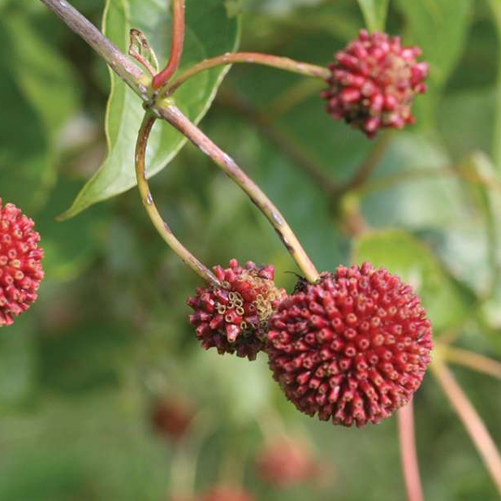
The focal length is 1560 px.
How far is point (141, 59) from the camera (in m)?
0.188
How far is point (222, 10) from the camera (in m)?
0.214
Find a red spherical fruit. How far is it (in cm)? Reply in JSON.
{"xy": [351, 345], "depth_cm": 18.5}
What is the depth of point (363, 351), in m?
0.185
